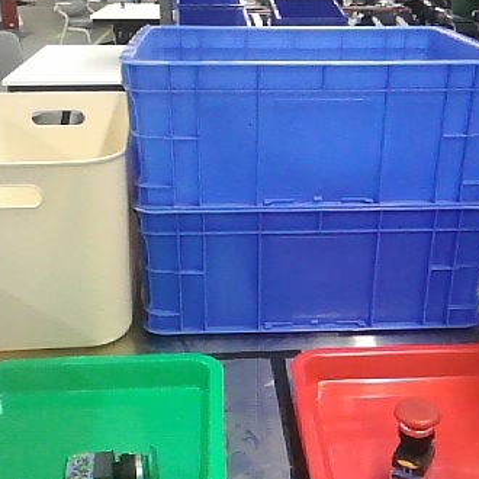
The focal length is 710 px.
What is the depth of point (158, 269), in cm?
83.1
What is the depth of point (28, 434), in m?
0.70
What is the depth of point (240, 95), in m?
0.75
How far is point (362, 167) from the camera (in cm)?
79.3
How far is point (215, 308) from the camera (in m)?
0.86
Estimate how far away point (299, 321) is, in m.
0.87
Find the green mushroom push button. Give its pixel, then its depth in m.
(89, 476), 0.606 m
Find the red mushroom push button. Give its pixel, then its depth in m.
(417, 418), 0.596 m
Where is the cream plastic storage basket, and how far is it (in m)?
(16, 214), 0.749 m
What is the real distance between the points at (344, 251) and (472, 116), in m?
0.20
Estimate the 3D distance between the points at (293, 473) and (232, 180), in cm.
32.8
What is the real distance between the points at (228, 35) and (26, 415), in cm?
59.8
